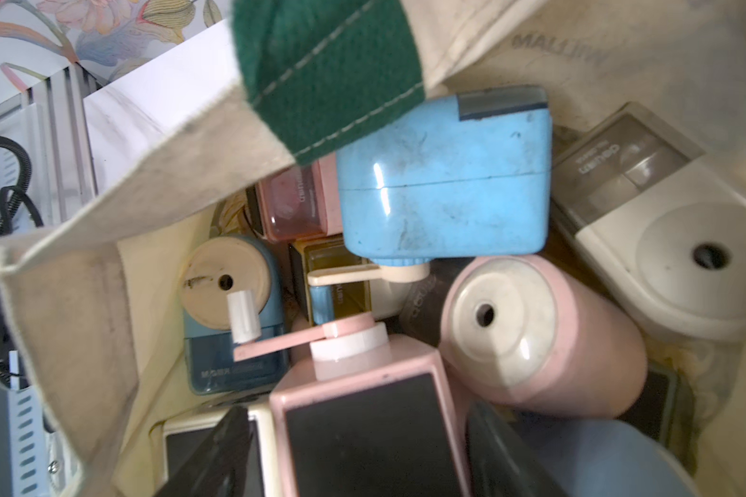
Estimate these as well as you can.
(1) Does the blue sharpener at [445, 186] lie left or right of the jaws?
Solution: Right
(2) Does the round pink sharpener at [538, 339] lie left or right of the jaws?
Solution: Right
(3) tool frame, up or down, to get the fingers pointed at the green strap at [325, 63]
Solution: Up
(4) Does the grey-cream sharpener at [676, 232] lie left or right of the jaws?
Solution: Right
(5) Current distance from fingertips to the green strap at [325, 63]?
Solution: 9.1 centimetres
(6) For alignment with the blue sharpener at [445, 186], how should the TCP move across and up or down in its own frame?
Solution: Right 3.4 centimetres, then up 5.3 centimetres
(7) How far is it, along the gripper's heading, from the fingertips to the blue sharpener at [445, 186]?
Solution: 5.6 centimetres
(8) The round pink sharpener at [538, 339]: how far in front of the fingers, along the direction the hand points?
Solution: 2.1 centimetres
